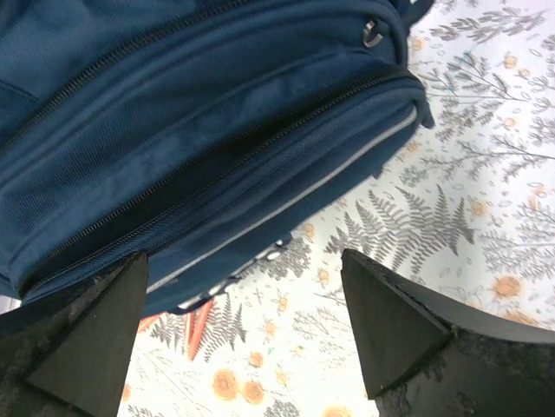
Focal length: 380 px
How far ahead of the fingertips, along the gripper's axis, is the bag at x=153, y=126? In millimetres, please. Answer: 44mm.
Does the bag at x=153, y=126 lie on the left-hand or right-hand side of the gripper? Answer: Left.
